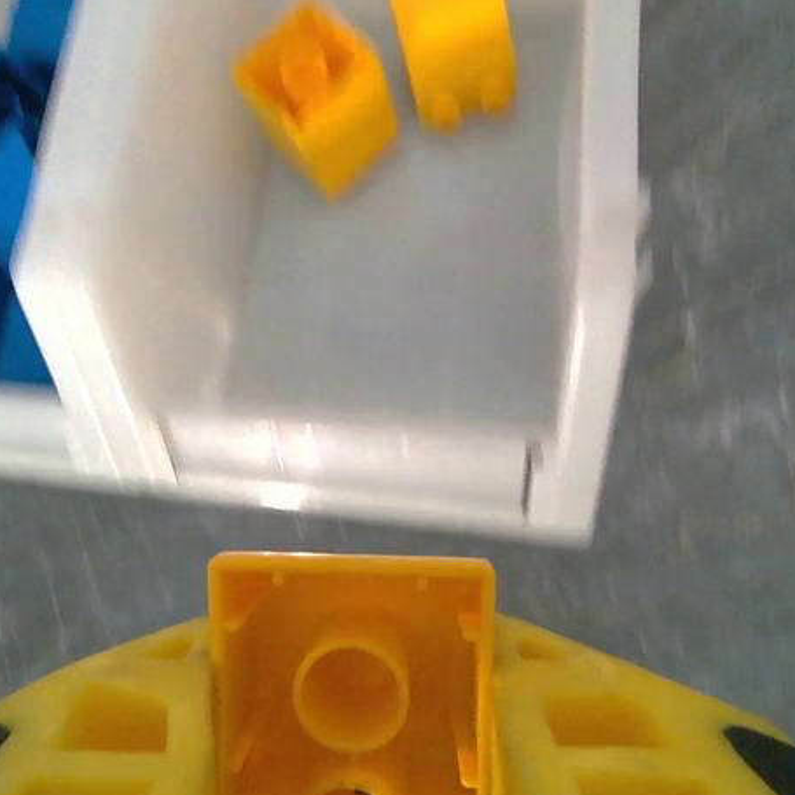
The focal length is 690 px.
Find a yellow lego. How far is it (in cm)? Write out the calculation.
Pixel: (313, 86)
Endpoints: (267, 37), (382, 152)
Apparent size = √((382 - 267)² + (152 - 37)²) = 163 px
Physical size ≈ 4.7 cm
Depth = focal length · physical size / apparent size = 690 · 4.7 / 163 = 19.9 cm
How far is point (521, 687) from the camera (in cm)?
7.1
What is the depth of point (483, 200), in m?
0.21
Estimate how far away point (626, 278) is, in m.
0.12
